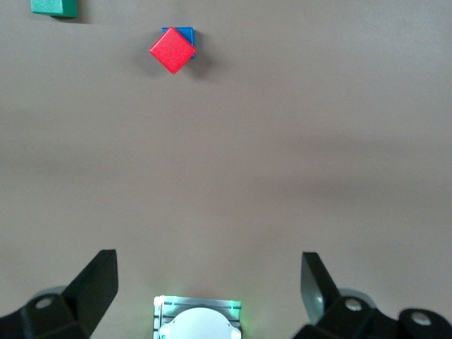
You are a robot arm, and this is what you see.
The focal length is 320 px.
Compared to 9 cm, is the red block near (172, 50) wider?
no
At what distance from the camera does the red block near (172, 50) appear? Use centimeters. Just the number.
46
